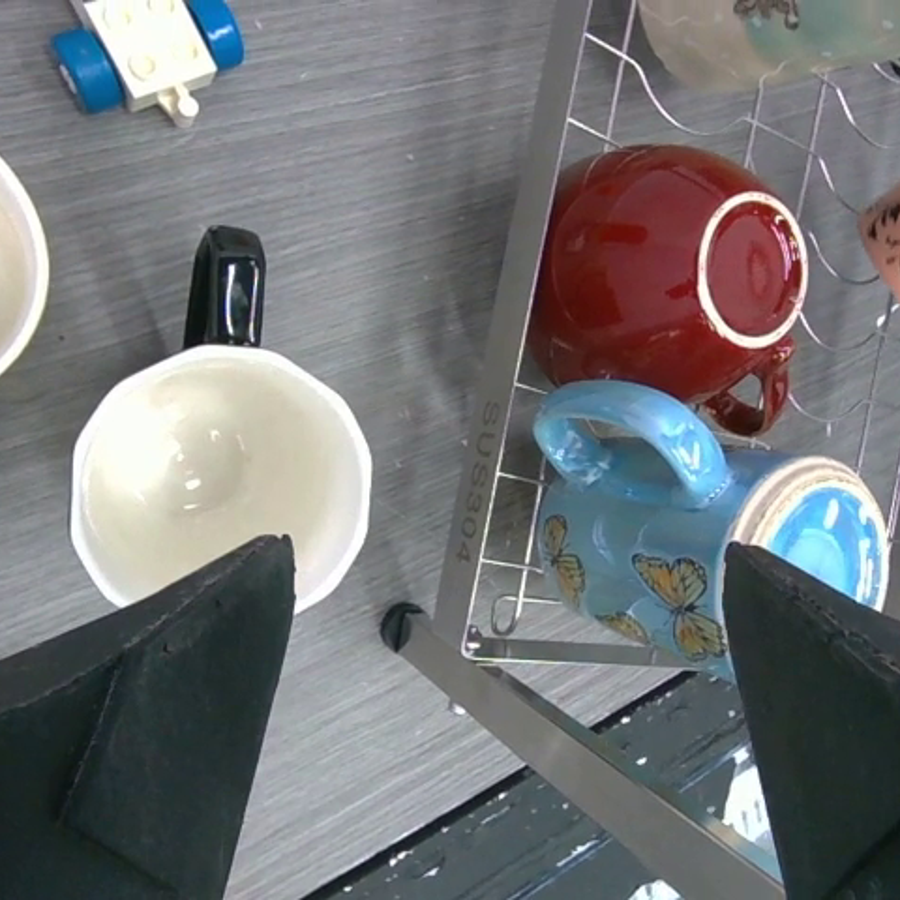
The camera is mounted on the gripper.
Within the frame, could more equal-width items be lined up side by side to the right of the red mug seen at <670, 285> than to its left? No
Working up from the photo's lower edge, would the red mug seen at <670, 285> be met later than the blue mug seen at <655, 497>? Yes
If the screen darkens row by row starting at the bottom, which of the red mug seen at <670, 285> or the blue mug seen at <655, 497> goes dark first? The blue mug
